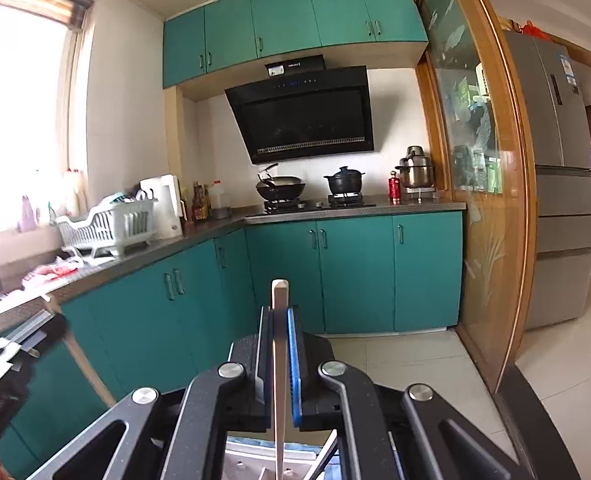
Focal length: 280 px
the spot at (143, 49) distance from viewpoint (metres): 1.360
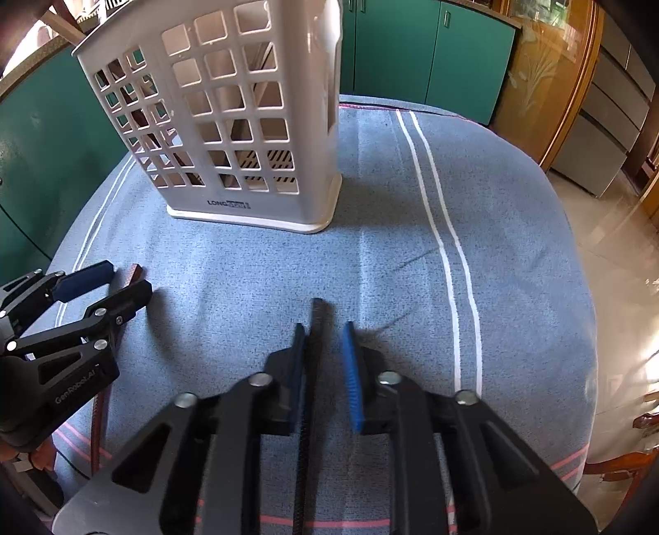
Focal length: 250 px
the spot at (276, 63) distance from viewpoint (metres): 0.068
